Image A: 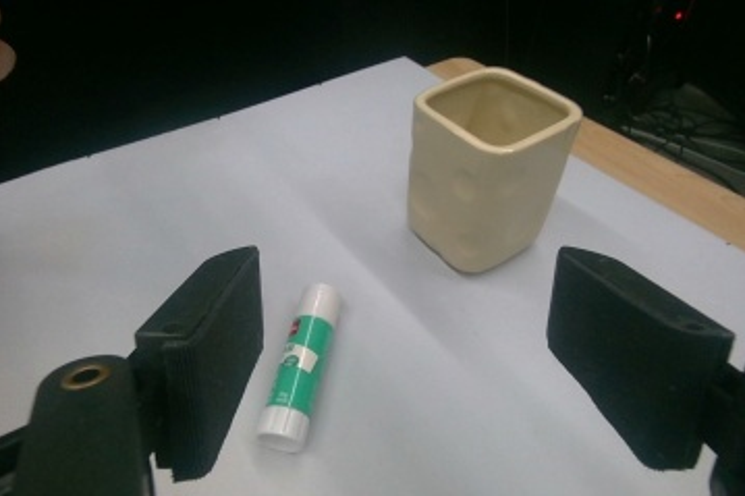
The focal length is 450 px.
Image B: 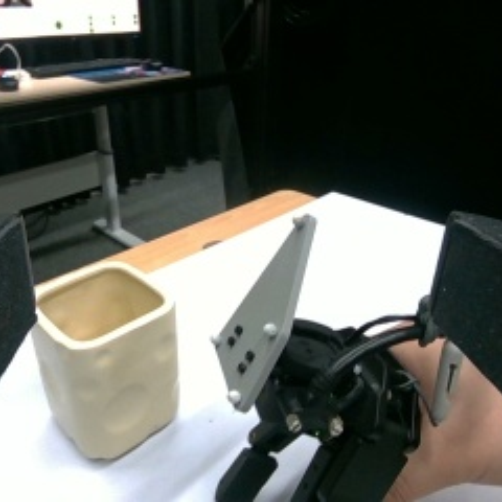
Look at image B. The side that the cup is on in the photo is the left.
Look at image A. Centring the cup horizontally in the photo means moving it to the left.
